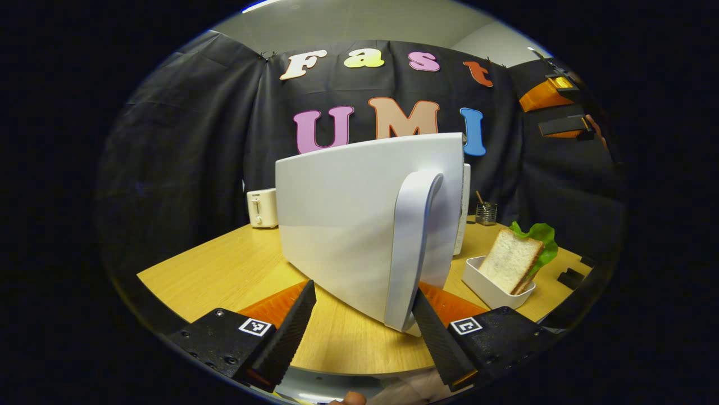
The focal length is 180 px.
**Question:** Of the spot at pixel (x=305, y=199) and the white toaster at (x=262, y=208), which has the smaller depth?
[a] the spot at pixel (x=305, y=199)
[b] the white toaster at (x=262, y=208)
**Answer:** [a]

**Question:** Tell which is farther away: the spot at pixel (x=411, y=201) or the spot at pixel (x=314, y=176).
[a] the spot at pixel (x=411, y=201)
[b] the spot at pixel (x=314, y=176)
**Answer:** [b]

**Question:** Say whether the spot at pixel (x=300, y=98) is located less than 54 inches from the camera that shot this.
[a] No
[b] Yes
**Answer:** [b]

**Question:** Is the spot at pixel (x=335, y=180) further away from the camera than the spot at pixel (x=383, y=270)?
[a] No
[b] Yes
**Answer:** [b]

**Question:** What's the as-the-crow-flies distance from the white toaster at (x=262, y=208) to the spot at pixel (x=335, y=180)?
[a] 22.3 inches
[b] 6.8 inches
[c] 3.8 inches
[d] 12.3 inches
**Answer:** [a]

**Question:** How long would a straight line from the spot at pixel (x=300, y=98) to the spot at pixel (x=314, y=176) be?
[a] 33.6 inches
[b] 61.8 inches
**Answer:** [a]

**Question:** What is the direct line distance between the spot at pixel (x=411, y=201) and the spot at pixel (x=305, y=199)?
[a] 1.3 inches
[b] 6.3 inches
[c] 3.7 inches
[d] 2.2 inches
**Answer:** [b]

